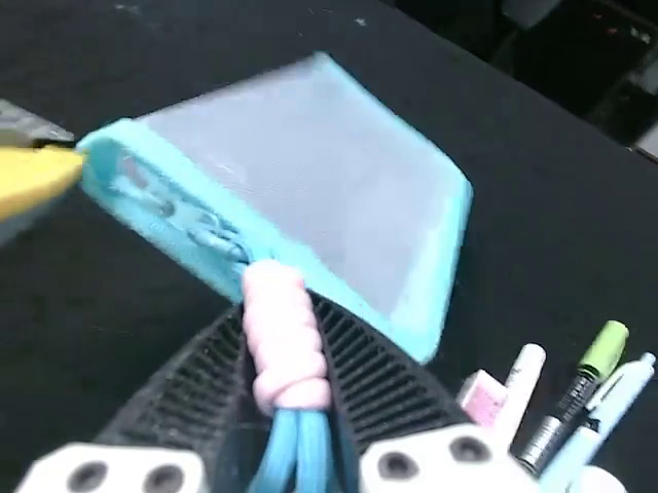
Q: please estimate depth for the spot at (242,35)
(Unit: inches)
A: approximately 14.8 inches
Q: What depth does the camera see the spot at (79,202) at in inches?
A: approximately 10.2 inches
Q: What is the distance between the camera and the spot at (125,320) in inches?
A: approximately 8.9 inches
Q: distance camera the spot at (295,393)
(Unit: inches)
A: approximately 3.9 inches
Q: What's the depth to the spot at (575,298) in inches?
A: approximately 11.4 inches
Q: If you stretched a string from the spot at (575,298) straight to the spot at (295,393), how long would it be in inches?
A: approximately 9.8 inches
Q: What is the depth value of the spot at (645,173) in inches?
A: approximately 14.9 inches
